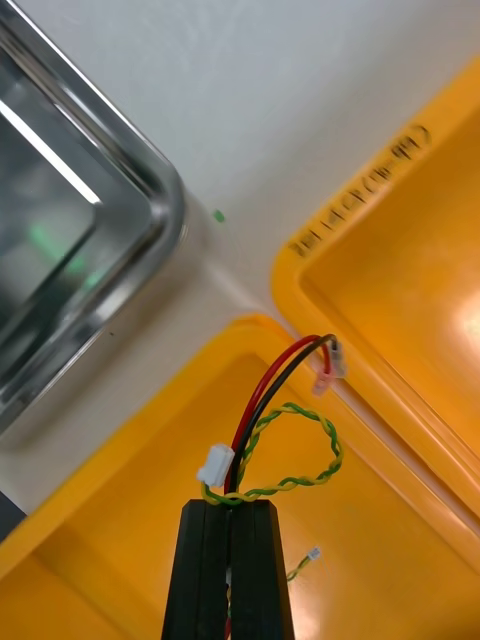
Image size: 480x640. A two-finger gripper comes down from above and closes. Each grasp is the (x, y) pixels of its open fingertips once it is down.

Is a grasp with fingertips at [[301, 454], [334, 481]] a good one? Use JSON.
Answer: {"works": true}

